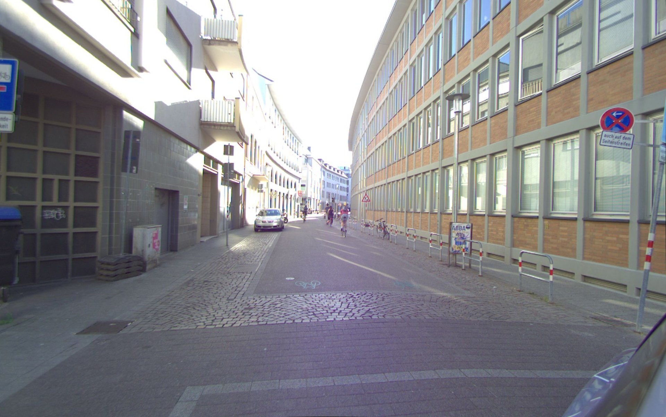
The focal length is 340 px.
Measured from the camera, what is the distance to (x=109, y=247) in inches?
290

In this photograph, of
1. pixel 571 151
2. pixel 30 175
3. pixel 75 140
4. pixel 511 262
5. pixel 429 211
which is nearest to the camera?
pixel 30 175

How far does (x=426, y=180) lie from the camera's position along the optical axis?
1780 cm

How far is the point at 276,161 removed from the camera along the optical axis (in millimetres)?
49935

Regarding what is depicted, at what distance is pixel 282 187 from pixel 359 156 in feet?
60.1

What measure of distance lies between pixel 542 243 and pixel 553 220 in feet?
2.26

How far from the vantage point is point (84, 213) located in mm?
7090

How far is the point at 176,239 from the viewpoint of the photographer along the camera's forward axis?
1119 cm

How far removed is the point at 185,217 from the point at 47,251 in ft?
17.3

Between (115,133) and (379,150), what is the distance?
935 inches

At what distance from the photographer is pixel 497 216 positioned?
1121 cm

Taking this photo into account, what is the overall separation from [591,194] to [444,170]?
25.4 ft

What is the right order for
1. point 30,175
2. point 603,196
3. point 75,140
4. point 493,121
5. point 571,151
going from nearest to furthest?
point 30,175
point 75,140
point 603,196
point 571,151
point 493,121

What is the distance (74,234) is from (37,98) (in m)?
2.58

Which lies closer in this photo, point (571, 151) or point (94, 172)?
point (94, 172)

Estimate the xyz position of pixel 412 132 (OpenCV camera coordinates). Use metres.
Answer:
(4.97, -4.05, 20.29)

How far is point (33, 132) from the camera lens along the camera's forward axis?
6.46 meters

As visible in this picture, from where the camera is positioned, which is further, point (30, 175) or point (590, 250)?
point (590, 250)

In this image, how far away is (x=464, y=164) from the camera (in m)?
13.7

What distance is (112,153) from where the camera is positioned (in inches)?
293

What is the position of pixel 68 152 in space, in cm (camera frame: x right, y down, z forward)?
(-516, -100, 684)

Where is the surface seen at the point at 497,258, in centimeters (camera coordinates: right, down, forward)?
(546, 166, 1113)

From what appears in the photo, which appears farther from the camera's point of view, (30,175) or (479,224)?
(479,224)
